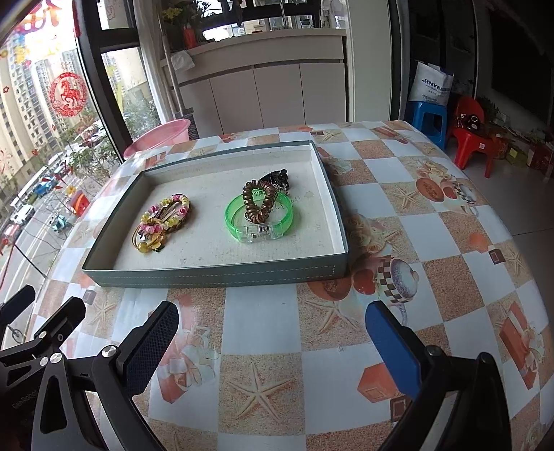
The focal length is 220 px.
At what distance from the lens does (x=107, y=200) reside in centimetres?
33.7

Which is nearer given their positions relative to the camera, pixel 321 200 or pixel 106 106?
pixel 321 200

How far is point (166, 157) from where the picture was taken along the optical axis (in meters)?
0.43

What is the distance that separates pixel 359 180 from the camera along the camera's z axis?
28.6cm

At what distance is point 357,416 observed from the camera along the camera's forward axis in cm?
10.4

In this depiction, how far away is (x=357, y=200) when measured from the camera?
0.26 metres

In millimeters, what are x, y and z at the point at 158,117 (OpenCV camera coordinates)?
(-844, -801, 1313)

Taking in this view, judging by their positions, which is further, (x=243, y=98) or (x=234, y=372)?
(x=243, y=98)

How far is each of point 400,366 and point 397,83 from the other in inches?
60.46

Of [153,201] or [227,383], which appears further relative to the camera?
[153,201]

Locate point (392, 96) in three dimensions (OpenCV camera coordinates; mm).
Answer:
(739, -833, 1106)

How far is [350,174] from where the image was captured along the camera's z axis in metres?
0.30

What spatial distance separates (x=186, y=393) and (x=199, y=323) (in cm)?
6.4

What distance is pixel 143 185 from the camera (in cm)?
32.9

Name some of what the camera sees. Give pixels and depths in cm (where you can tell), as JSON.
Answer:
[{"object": "pink-and-yellow beaded bracelet", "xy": [165, 219]}, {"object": "brown coil hair tie", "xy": [260, 200]}, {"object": "black clip", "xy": [277, 178], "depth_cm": 27.0}, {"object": "shallow grey-green tray", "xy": [219, 274], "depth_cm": 17.7}, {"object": "table", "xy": [440, 254], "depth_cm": 18.6}, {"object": "green bangle", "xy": [285, 223]}]

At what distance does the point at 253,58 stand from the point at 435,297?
1.46 meters

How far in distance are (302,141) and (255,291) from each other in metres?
0.23

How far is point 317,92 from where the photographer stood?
1253 millimetres
